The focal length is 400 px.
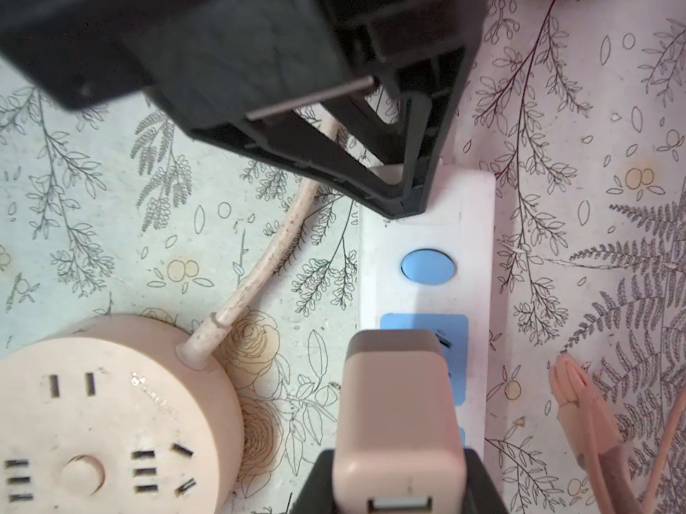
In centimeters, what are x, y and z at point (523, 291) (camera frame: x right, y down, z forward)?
(8.3, 1.5, 17.5)

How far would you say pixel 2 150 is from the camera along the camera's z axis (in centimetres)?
18.7

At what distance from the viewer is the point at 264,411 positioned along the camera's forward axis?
0.625 feet

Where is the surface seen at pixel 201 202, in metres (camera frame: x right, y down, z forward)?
(-0.059, -0.022, 0.182)

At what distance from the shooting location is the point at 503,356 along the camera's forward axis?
0.179m

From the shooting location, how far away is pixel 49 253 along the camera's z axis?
0.190 metres

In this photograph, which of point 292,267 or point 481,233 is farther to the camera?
point 292,267

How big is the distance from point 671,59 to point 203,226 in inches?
8.58

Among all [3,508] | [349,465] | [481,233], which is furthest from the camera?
[3,508]

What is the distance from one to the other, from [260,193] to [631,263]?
6.72 inches

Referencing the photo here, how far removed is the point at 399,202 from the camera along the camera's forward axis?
0.446 ft

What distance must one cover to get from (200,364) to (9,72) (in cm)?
13.6

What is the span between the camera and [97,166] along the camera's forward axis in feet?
0.605

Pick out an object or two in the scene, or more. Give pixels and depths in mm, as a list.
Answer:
- plug [395,388]: 90 mm

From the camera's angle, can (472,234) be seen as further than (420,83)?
Yes

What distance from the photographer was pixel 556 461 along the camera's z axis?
18.2cm

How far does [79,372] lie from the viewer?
6.43 inches

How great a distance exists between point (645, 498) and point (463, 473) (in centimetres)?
17.8
